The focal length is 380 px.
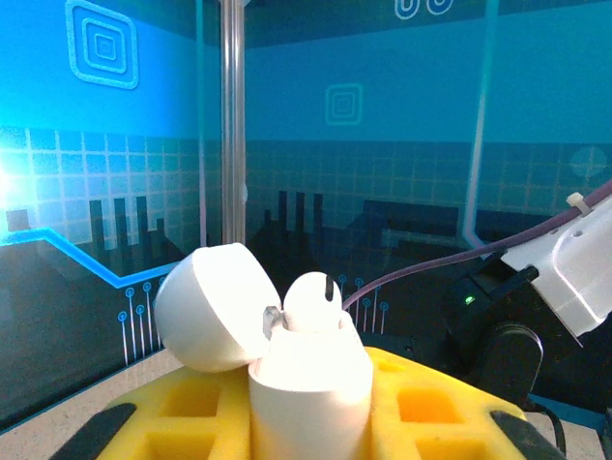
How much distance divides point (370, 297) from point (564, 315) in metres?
0.52

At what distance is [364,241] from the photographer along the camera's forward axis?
0.74 m

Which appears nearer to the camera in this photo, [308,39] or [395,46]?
[395,46]

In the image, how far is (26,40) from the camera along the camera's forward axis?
0.50 m

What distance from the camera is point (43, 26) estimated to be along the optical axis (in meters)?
0.51

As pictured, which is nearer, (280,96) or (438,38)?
(438,38)

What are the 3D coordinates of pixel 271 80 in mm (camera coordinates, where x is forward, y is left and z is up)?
(779, 72, 309)

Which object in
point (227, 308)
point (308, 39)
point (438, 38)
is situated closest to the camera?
point (227, 308)

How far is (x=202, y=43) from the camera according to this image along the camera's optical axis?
752 mm

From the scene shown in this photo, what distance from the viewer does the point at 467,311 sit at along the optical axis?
251 mm

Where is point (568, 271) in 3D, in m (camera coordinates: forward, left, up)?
(0.231, -0.163, -0.026)

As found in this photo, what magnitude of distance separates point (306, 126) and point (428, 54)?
259mm

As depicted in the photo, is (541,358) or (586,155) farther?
(586,155)

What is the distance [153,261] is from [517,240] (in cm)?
62.7

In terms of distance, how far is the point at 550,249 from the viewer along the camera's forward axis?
0.802 feet

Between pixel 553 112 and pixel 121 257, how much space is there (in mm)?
734

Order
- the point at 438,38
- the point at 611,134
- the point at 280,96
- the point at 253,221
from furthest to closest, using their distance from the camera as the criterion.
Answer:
the point at 253,221
the point at 280,96
the point at 438,38
the point at 611,134

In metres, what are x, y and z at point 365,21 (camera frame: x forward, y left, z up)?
(0.667, -0.107, 0.371)

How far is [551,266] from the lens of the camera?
0.23 m

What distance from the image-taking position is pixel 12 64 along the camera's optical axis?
19.12 inches

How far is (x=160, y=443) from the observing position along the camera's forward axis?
0.06 meters

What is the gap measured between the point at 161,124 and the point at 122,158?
10.4 cm

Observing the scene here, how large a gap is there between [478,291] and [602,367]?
482 mm
